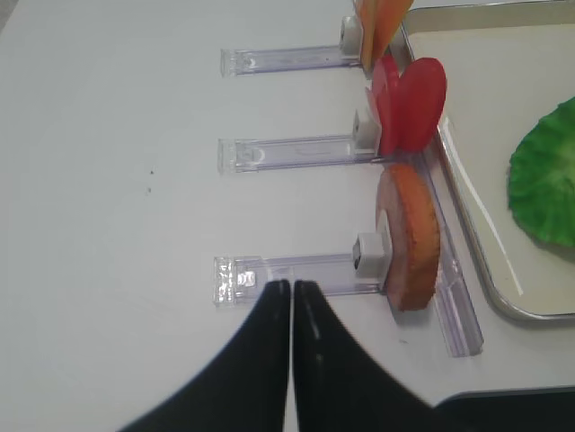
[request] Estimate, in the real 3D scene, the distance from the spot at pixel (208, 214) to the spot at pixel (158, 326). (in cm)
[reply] Roughly 10 cm.
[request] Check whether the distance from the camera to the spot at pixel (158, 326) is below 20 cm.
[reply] No.
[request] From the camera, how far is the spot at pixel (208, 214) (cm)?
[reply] The spot at pixel (208, 214) sits about 39 cm away.
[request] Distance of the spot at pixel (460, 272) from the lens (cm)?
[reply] The camera is 33 cm from the spot at pixel (460, 272).
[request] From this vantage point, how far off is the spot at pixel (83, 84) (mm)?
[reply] 497 mm, roughly.
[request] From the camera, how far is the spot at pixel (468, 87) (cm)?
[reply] About 44 cm.
